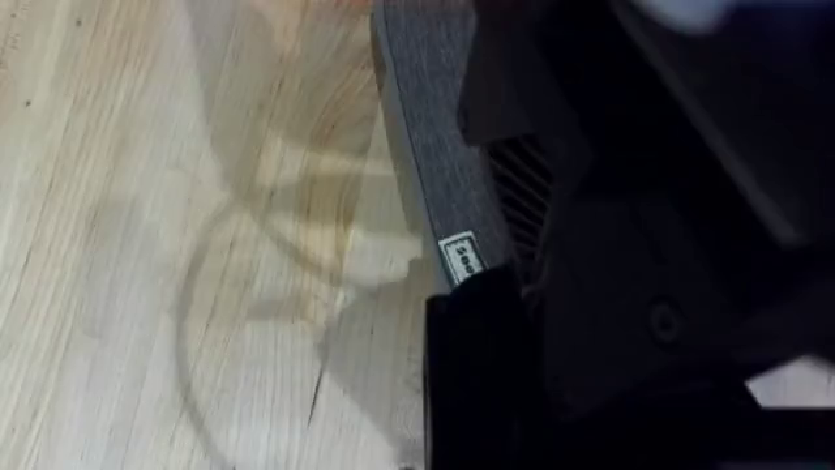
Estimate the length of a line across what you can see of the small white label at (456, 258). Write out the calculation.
Actual size: about 1.6 cm
Edge pixels: (445, 263), (477, 252)
Size in pixels = sqrt((477 - 445)^2 + (263 - 252)^2) = 34 px
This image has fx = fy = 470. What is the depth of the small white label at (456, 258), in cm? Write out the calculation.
Distance = focal length * actual size / size in pixels = 470 * 1.6 / 34 = 22.1 cm
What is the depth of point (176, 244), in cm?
26.3
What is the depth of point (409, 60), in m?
0.235
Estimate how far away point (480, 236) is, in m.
0.218
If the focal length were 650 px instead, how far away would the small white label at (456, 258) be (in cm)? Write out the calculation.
Distance = focal length * actual size / size in pixels = 650 * 1.6 / 34 = 30.6 cm
